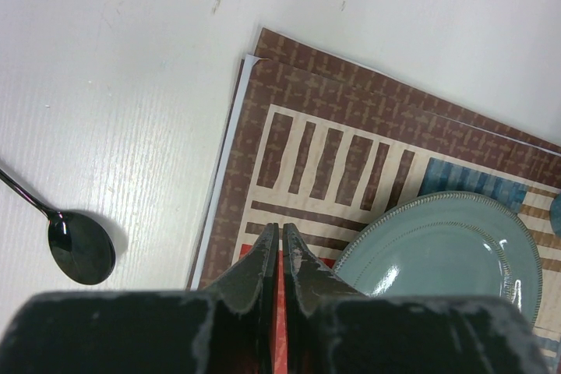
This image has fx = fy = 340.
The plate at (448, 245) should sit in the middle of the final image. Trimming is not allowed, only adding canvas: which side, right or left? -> Right
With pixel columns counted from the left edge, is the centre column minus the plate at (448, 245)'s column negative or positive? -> Negative
